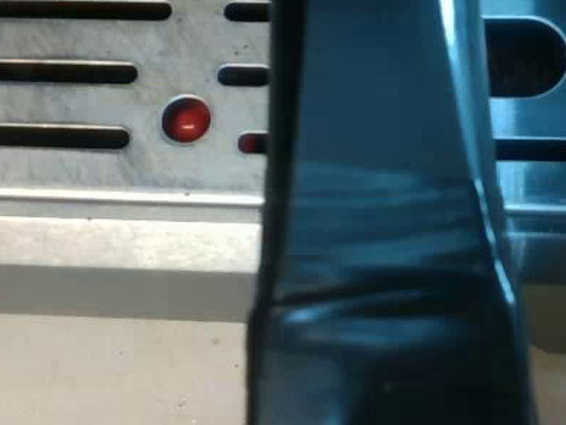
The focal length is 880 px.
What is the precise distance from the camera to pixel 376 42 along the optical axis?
3.30 inches

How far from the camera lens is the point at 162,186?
19.5 cm

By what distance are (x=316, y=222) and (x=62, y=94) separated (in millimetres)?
137

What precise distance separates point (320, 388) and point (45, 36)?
6.10 inches

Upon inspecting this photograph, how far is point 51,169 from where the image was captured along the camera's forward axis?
0.200m

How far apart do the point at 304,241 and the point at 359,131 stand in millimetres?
11

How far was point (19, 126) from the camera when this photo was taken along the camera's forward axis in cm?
20.5

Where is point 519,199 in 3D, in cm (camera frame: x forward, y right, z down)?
(18.0, 4.9, -0.3)

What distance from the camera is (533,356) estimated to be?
226 millimetres

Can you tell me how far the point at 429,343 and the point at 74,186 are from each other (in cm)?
13.6

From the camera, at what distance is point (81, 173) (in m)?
0.199

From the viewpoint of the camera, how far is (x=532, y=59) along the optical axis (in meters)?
0.192

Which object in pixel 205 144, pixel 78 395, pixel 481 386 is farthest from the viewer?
pixel 78 395

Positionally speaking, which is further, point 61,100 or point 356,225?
point 61,100

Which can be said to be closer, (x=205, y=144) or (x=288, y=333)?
(x=288, y=333)

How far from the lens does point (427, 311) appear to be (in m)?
0.077

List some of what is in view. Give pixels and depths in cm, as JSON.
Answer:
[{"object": "handle", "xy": [382, 175], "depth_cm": 8.1}]

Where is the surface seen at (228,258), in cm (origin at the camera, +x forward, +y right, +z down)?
(19.2, -1.2, 1.0)
